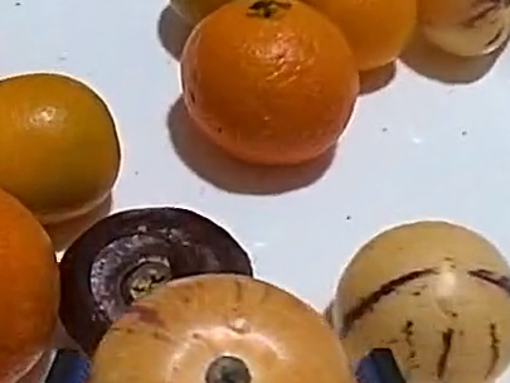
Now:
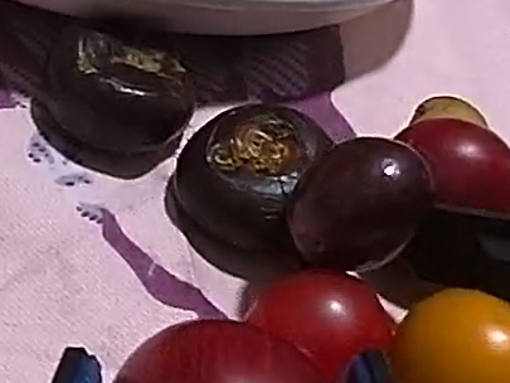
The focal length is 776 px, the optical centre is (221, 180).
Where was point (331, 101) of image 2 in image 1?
out of view
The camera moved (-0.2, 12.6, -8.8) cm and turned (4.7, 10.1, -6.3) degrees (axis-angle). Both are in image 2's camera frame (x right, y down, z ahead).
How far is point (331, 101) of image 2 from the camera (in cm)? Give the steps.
In image 1: out of view, so can't triangulate
Estimated depth ≈ 24.2 cm
